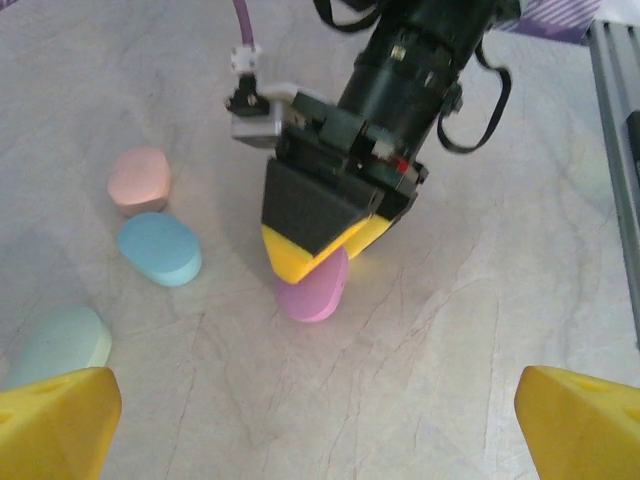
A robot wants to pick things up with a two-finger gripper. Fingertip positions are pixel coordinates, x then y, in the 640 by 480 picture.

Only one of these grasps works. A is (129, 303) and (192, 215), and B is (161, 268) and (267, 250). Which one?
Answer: A

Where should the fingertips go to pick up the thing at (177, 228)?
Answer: [[131, 290], [194, 226]]

